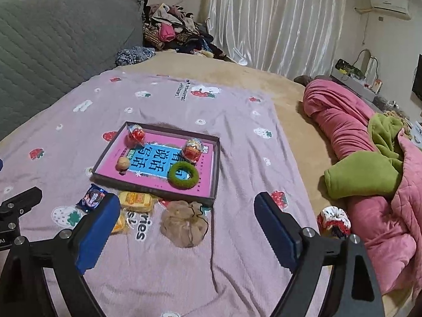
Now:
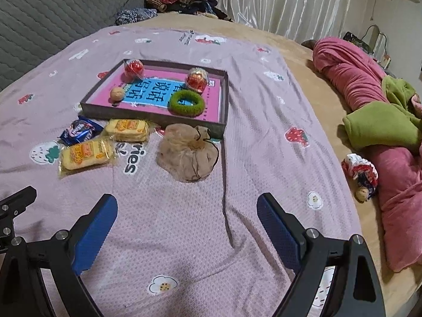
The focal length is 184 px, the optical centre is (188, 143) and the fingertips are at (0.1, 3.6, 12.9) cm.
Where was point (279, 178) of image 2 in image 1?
[257, 242]
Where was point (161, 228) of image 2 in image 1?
[166, 282]
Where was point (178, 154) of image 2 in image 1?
[177, 227]
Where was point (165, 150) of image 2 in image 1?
[167, 224]
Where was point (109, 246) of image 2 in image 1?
[130, 294]
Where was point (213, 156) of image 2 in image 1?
[204, 228]
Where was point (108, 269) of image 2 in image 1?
[131, 308]
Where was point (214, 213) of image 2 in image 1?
[203, 270]
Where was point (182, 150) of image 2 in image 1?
[180, 225]
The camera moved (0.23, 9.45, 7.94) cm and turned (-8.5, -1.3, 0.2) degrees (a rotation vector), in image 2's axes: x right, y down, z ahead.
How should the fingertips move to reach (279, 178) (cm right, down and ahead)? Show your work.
Match in image 1: (257, 242)
Lens distortion: too large to triangulate
Depth by eye ~ 27.0 cm
Right of the camera ~ 14.8 cm
Down from the camera ~ 5.7 cm
From the fingertips = (right, down, depth) - fingertips = (14.8, 5.7, 27.0) - (0.1, 3.6, 12.9) = (14.7, 2.1, 14.1) cm
Would closing now pinch that exact spot? no
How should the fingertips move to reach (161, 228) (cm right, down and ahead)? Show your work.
Match in image 1: (166, 282)
Lens distortion: too large to triangulate
Depth by eye ~ 20.4 cm
Right of the camera ~ -3.3 cm
Down from the camera ~ 10.3 cm
From the fingertips = (right, down, depth) - fingertips = (-3.3, 10.3, 20.4) - (0.1, 3.6, 12.9) = (-3.4, 6.7, 7.5) cm
Would closing now pinch that exact spot? no
